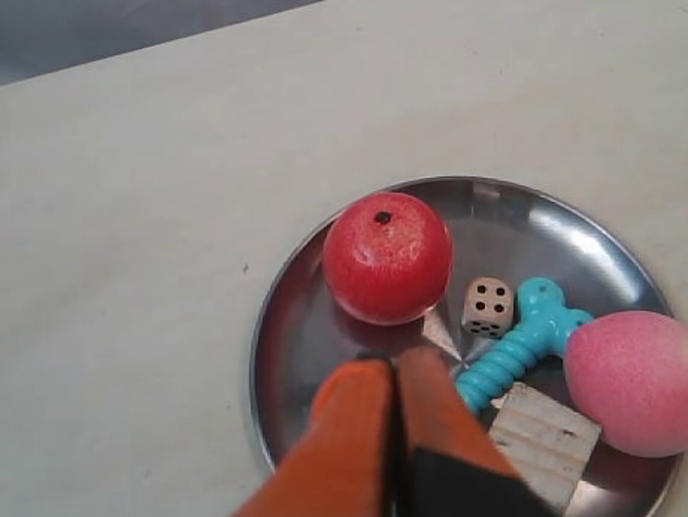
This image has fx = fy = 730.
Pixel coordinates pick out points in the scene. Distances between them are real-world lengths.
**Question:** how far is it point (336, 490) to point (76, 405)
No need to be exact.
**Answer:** Point (336, 490) and point (76, 405) are 17 inches apart.

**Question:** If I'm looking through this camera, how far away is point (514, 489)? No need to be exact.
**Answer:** In camera coordinates, point (514, 489) has a depth of 3 inches.

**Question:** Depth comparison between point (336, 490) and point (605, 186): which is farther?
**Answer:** For point (336, 490) versus point (605, 186), the deeper object is point (605, 186).

